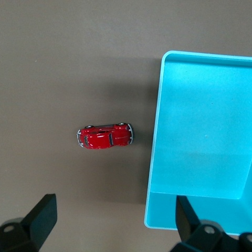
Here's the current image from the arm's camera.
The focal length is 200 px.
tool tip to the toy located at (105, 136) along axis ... 24 centimetres.
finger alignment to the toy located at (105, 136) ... Left: 4 centimetres; up: 1 centimetre.
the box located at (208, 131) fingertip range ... 32 centimetres.
